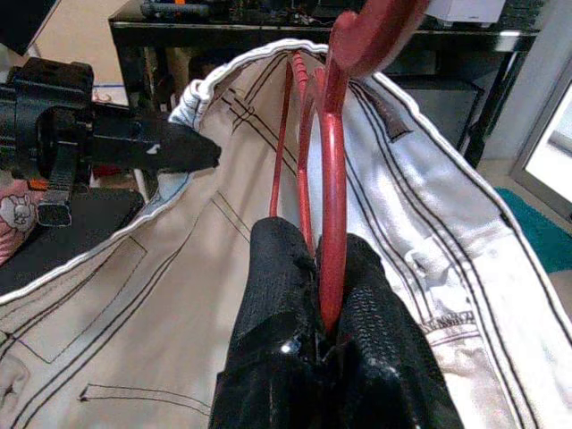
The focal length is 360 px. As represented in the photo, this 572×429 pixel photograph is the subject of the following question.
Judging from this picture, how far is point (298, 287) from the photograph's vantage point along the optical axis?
0.213ft

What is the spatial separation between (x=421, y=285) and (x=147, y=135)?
0.157m

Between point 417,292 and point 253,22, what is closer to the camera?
point 417,292

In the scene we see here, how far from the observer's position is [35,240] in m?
0.828

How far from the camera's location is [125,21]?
0.955 meters

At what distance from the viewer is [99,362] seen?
16.7 centimetres

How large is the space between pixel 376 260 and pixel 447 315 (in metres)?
0.079

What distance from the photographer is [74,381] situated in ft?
0.532

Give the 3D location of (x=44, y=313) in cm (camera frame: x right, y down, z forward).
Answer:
(-9.5, 4.0, 14.1)

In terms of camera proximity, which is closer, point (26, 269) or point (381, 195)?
point (381, 195)

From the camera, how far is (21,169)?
190 millimetres

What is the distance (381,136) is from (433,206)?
0.117 ft

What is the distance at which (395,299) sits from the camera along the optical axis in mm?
67

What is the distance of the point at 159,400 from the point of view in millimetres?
187

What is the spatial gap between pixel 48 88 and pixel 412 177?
18.1 cm

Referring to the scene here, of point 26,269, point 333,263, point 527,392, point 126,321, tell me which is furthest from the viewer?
point 26,269

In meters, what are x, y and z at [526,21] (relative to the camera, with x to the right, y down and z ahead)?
(0.722, -0.572, 1.084)

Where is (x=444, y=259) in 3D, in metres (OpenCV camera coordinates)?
(0.066, 0.020, 0.150)

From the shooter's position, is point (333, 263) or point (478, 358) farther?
point (478, 358)

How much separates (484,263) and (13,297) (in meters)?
0.171

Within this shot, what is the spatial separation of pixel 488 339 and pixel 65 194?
0.655 ft

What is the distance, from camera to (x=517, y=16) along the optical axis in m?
1.072

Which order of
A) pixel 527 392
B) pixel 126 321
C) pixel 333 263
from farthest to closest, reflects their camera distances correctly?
pixel 126 321, pixel 527 392, pixel 333 263
